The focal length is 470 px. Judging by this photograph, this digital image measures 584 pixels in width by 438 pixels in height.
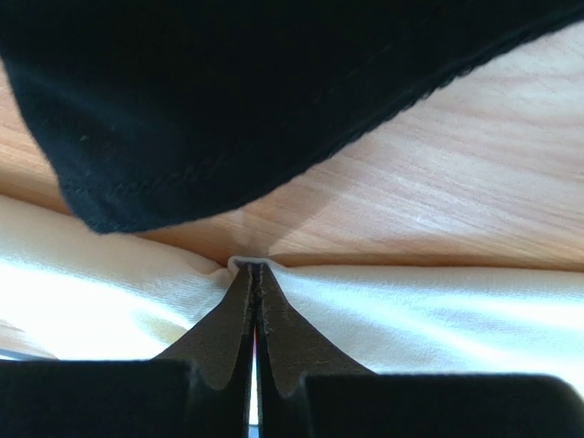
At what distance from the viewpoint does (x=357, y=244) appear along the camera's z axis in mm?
132

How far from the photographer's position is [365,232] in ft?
0.410

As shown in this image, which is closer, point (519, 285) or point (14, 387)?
point (14, 387)

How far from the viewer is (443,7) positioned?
1.85 inches

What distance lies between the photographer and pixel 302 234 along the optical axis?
0.130 meters

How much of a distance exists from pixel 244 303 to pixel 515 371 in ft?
0.412

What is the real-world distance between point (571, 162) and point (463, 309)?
0.200ft

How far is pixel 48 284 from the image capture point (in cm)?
13.9

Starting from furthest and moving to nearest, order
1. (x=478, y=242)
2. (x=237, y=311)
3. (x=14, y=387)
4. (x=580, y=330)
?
(x=580, y=330) → (x=478, y=242) → (x=237, y=311) → (x=14, y=387)

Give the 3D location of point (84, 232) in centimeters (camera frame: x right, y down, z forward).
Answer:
(-5.9, 0.4, 12.8)

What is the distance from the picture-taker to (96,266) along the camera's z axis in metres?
0.131

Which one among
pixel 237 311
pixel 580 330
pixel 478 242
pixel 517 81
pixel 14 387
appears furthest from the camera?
pixel 580 330

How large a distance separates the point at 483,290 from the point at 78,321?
138 mm

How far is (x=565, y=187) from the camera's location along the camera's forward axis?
102 millimetres

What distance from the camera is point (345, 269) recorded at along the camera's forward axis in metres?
0.139

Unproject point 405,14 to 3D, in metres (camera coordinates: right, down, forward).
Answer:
(0.011, -0.021, 0.048)

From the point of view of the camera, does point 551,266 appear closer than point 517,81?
No

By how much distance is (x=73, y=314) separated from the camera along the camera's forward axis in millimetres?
162

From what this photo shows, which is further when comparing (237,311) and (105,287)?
(105,287)

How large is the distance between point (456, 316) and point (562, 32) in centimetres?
9.5

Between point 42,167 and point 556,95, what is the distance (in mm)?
108

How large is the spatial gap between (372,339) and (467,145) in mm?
93

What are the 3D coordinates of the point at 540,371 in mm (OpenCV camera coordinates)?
(94, 58, 185)
